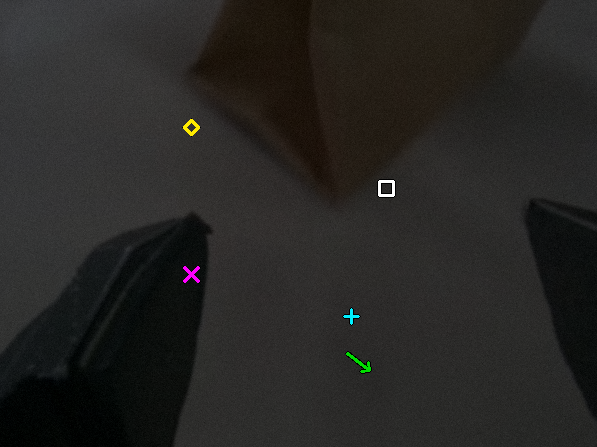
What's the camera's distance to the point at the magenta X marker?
8.8 cm

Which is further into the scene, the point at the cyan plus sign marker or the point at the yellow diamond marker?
The point at the yellow diamond marker

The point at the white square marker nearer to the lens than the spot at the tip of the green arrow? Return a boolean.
False

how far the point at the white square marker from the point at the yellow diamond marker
8.6 cm

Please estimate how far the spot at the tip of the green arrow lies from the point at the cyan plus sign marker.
1.9 cm

